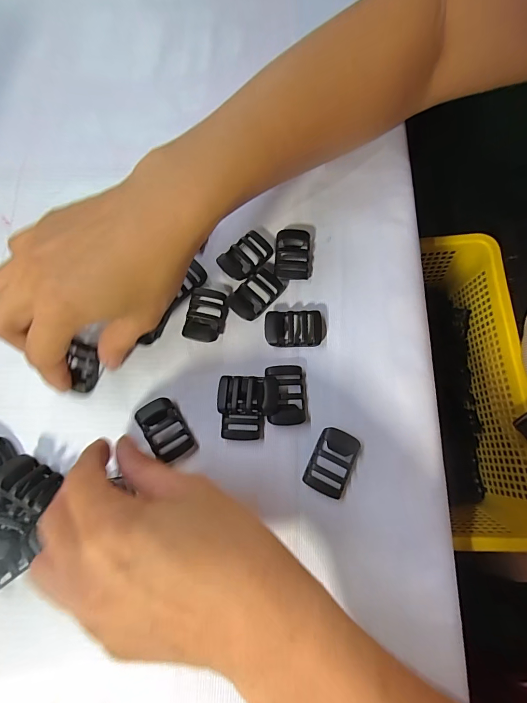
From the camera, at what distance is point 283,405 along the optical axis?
220 mm

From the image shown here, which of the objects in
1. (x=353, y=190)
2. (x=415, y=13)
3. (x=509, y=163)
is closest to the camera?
(x=415, y=13)

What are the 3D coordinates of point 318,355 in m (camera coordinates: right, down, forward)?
(0.037, 0.003, 0.237)

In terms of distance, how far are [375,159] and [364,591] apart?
29.9 cm

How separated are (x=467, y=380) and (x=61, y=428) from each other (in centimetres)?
40.3

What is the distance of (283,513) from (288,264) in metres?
0.163

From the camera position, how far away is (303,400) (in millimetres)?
222

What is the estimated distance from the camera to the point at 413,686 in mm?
135

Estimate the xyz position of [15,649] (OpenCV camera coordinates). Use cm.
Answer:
(-14.1, 16.9, 19.8)

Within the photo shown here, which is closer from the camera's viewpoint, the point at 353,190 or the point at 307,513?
the point at 307,513

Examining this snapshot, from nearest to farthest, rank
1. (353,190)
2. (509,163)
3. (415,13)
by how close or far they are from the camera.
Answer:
(415,13)
(353,190)
(509,163)

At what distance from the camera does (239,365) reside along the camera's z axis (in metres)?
0.236

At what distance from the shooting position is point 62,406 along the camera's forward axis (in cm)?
23.3

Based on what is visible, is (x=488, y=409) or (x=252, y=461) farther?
(x=488, y=409)

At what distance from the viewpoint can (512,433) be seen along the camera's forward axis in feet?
1.105

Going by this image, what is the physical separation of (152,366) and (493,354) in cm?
33.4

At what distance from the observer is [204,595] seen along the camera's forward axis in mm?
125

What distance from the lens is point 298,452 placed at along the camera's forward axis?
0.220m

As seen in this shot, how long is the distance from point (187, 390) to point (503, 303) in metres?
0.318

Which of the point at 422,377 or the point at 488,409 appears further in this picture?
the point at 488,409

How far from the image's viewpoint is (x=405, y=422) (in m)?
0.226

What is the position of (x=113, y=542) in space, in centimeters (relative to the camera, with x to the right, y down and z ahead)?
(-5.6, 7.1, 12.9)

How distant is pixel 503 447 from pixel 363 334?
0.760ft
